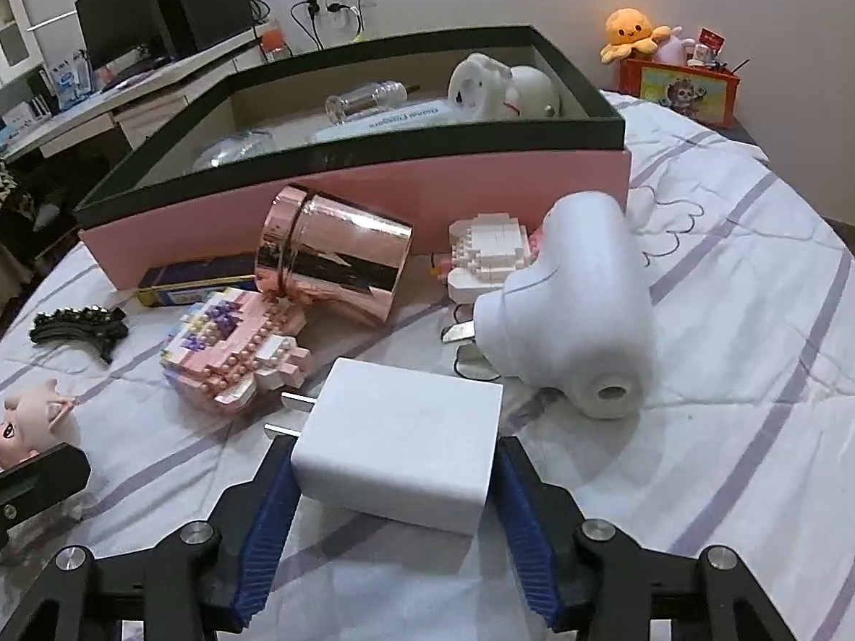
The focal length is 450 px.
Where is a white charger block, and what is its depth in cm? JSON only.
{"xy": [402, 446], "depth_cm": 10.7}
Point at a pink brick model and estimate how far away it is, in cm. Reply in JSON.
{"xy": [236, 347], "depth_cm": 15.0}
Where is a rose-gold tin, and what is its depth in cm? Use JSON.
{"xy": [328, 267], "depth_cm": 15.3}
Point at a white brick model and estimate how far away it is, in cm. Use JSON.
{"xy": [485, 259], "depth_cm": 15.3}
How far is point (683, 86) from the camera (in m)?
0.84
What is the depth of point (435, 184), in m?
0.17
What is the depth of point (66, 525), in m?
0.13
